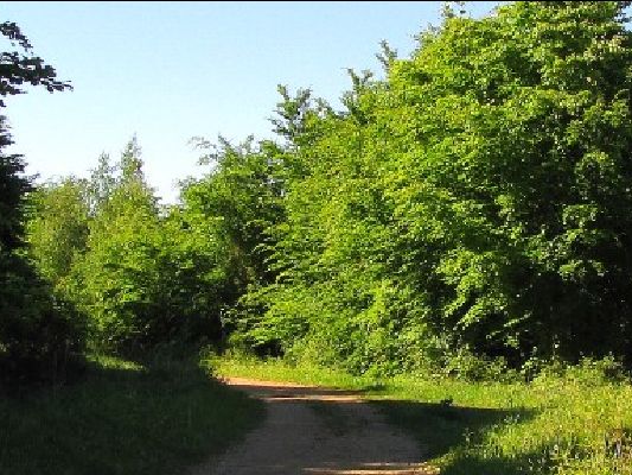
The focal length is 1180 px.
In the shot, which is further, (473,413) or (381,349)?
(381,349)

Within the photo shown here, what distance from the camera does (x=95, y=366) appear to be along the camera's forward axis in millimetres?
23119

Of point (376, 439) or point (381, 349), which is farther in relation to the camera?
point (381, 349)

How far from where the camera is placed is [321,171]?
36.9 m

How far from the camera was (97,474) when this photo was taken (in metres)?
10.5

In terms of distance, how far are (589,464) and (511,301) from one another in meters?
16.8

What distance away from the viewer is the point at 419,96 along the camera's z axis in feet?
94.7

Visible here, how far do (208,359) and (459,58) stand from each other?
18680mm

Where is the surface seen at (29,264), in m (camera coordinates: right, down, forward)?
(-5.16, 0.49, 21.99)

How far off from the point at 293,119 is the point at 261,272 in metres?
5.95

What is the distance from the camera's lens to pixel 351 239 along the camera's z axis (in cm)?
3054

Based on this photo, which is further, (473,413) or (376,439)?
(473,413)

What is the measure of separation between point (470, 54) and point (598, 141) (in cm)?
442

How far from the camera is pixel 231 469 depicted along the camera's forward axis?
11.5 meters

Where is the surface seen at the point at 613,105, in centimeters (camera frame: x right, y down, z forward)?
(631, -281, 2444)

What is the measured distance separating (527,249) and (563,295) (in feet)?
4.70

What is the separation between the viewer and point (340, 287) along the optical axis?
33597 millimetres

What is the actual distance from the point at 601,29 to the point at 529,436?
1555 centimetres

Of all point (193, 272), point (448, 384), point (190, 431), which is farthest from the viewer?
point (193, 272)

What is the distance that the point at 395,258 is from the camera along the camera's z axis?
28.9 meters

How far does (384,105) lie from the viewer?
31.6m

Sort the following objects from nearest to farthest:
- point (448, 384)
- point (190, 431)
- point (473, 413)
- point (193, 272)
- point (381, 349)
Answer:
point (190, 431) → point (473, 413) → point (448, 384) → point (381, 349) → point (193, 272)

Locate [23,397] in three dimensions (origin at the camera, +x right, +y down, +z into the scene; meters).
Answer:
(-3.96, 2.18, 16.51)
